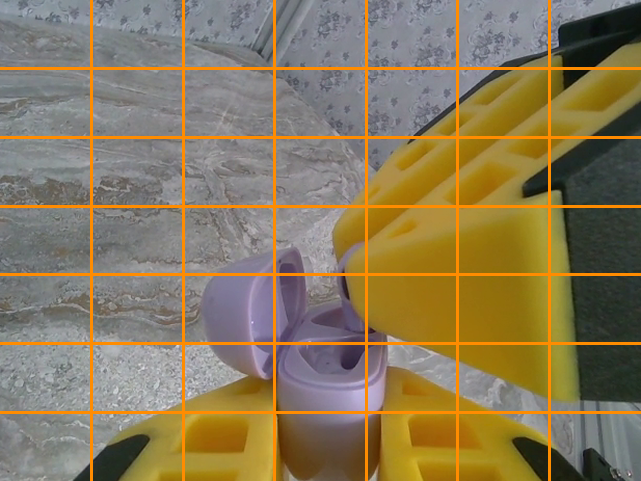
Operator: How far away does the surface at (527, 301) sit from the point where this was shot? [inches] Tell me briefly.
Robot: Estimated at 2.2 inches.
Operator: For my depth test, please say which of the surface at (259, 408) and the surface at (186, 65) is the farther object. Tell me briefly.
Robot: The surface at (186, 65), I'd say.
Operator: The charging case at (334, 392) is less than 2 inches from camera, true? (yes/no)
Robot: no
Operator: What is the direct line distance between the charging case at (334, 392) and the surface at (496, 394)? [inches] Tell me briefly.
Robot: Somewhere around 17.3 inches.
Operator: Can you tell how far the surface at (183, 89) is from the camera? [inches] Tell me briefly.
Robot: Depth: 18.8 inches.
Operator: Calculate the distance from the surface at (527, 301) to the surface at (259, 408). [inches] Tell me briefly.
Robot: Best guess: 1.8 inches.
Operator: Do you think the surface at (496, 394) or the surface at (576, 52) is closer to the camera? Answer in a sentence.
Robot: That would be the surface at (576, 52).
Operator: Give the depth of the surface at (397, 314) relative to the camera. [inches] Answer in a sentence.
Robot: The surface at (397, 314) sits about 2.9 inches away.
